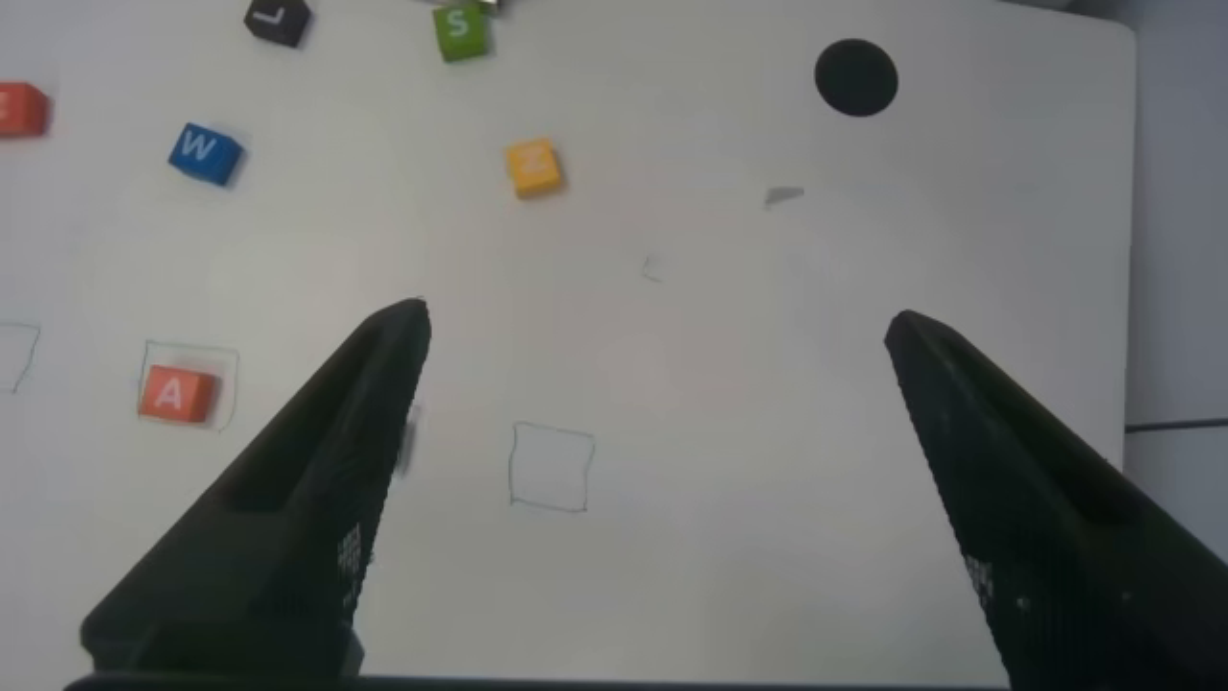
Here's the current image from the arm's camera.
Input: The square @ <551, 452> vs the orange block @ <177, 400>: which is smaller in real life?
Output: The orange block
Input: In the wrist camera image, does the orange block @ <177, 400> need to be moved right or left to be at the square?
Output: Right
